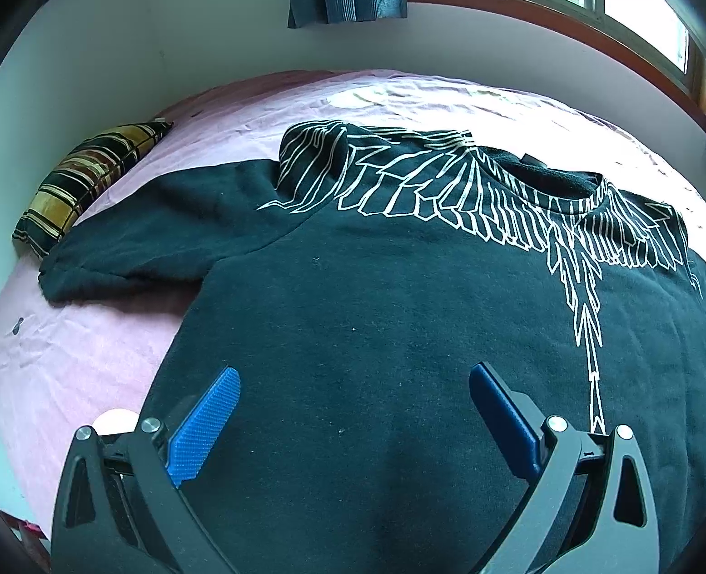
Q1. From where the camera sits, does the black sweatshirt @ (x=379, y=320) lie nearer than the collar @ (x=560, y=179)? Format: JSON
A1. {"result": true}

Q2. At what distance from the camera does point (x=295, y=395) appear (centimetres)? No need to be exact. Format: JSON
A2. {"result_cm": 13}

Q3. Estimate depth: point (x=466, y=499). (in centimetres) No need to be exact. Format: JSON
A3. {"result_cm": 10}

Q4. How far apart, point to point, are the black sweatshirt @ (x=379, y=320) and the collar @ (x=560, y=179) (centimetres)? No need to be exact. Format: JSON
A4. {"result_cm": 25}

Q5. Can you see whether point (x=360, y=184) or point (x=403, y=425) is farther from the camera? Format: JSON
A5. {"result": "point (x=360, y=184)"}

